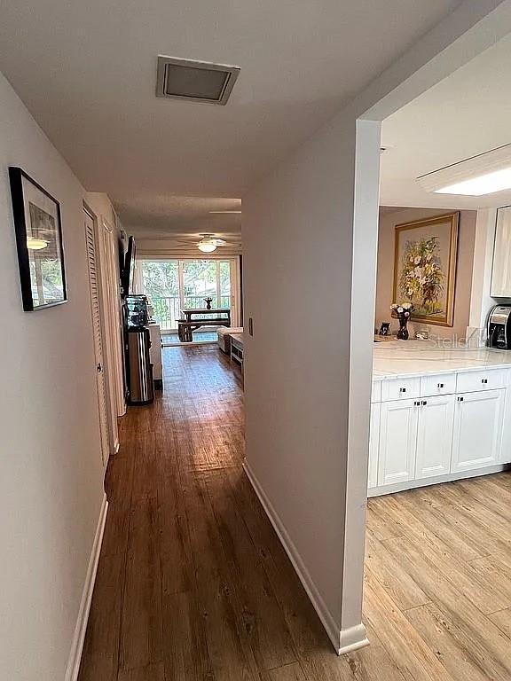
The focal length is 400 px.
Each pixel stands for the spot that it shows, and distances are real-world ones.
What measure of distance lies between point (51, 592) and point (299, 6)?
1.86 metres

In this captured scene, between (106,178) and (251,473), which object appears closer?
(106,178)

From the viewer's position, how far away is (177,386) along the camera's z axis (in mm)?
5941

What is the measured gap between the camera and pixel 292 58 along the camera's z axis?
3.58 feet

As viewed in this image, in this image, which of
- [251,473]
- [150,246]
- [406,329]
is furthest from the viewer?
[150,246]

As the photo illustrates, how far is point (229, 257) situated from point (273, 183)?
7.83m

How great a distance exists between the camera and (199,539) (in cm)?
243

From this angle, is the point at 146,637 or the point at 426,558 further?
the point at 426,558

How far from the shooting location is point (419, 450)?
2850 mm

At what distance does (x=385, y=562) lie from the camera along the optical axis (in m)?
2.20

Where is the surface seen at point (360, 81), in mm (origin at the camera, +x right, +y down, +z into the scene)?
(322, -795, 1235)

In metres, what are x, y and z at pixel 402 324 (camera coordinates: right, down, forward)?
(1.53, -0.16, 4.19)

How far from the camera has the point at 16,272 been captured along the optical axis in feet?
3.84

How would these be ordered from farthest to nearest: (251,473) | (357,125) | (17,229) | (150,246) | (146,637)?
(150,246) > (251,473) > (146,637) > (357,125) > (17,229)

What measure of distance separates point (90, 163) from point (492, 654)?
2882mm

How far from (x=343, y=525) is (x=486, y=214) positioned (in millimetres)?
2989

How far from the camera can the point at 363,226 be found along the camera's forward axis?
146cm

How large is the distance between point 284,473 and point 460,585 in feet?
3.38

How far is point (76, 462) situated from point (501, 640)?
6.65ft

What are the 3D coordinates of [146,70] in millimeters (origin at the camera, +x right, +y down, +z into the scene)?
(-310, -770, 1149)

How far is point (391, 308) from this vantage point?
437 cm

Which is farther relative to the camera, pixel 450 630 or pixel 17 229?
pixel 450 630

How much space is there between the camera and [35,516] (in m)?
1.25
